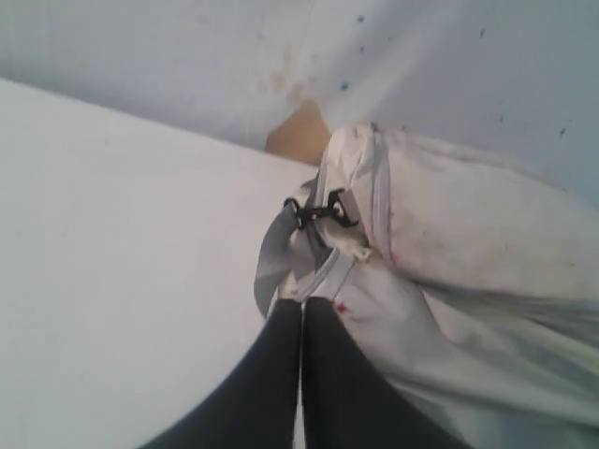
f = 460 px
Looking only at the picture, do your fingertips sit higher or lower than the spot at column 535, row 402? higher
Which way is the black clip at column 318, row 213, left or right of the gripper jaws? right
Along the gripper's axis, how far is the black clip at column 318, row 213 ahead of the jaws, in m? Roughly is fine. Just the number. 0.42
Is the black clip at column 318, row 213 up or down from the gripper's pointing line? down
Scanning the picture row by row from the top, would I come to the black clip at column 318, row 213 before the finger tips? yes
